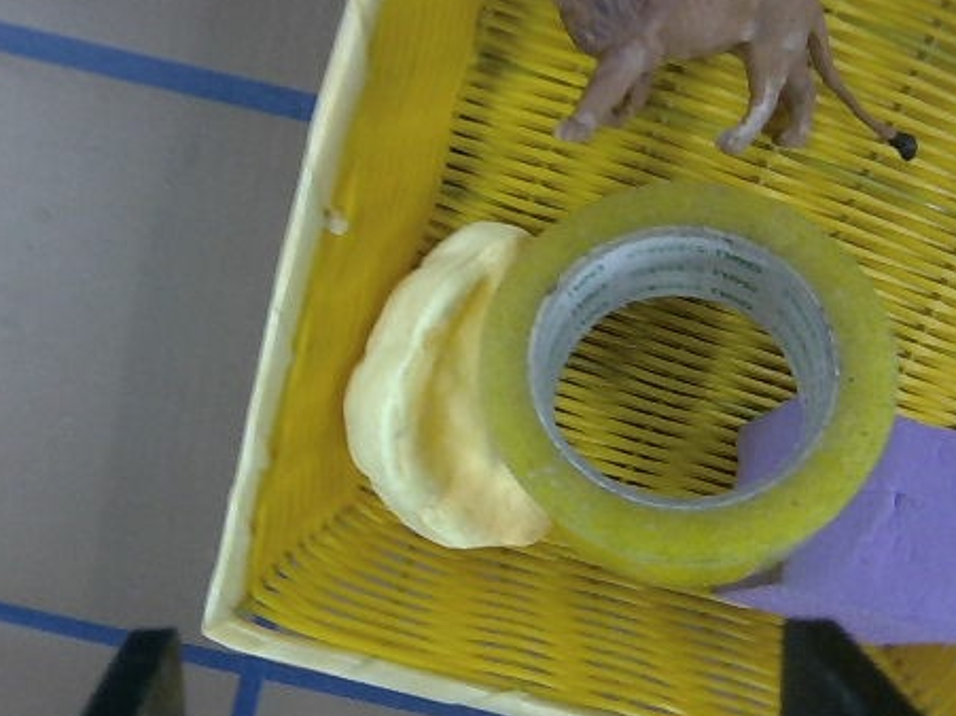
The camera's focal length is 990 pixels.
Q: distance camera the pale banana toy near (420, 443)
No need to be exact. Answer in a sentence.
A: It's 300 mm away.
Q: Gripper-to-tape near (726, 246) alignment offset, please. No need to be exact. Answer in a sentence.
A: Shift 77 mm right and 59 mm up.
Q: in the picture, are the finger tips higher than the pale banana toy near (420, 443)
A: No.
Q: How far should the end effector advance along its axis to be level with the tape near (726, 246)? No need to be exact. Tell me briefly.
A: 121 mm more.
